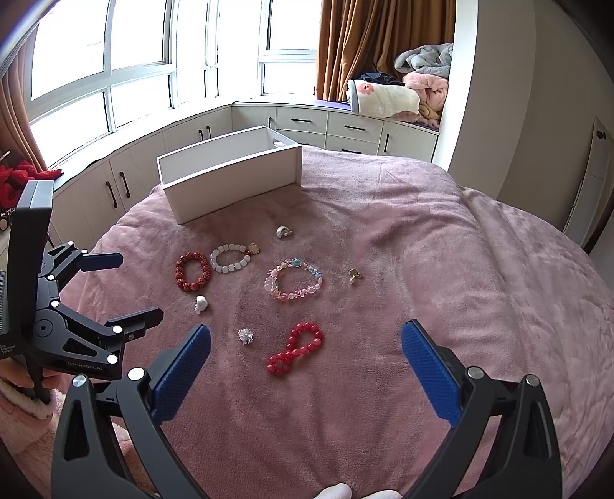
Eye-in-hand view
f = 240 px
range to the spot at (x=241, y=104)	1384 mm
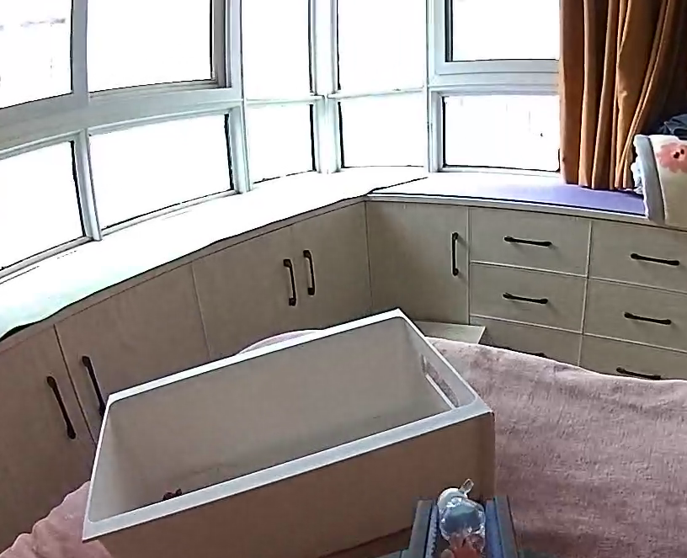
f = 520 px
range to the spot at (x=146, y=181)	1736 mm
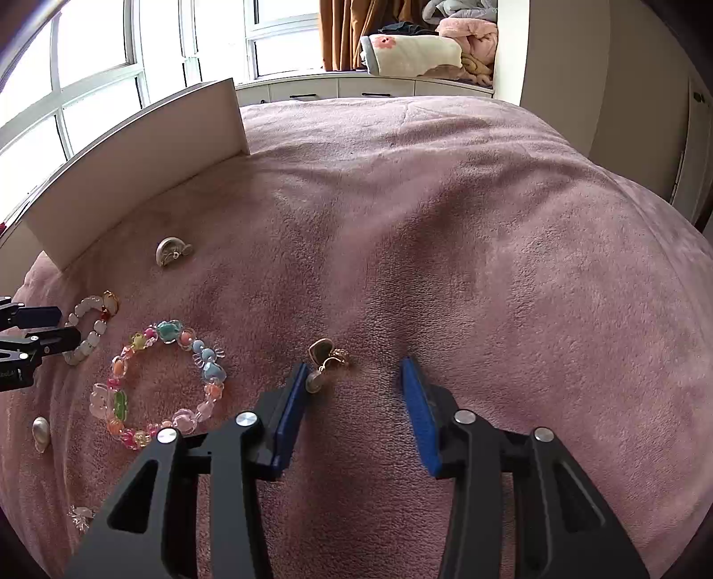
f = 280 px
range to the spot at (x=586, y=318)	95 mm
